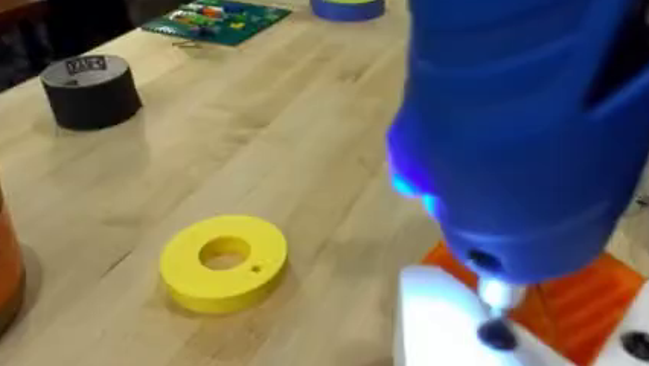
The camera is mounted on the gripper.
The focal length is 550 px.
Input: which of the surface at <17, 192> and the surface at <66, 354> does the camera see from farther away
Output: the surface at <17, 192>
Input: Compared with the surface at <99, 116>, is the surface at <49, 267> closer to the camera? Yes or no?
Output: yes
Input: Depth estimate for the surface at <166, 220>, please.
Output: about 47.0 centimetres
